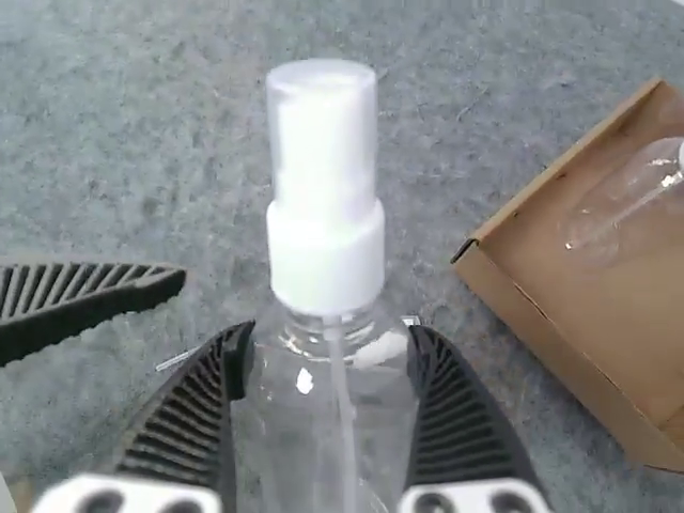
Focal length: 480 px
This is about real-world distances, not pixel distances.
distance between the spot at (640,76) and the spot at (510,232):
15.6 centimetres.
depth of the spot at (93,392):
27.0 centimetres.
nearest pick (the spot at (429,24), the spot at (3,455)):
The spot at (3,455).
the spot at (429,24) distance from the spot at (3,455):
37.8 centimetres.
the spot at (640,76) depth:
33.8 centimetres.
distance camera to the spot at (641,252):
29.8 centimetres.
distance camera to the spot at (510,232):
30.1 centimetres.
